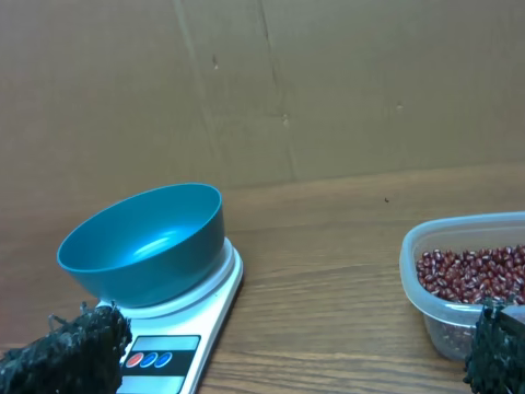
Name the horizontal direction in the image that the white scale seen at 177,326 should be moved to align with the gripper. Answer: Right.
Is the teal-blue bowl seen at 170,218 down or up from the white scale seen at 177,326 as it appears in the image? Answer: Up.
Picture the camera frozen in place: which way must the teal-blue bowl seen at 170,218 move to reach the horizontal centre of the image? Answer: Right.
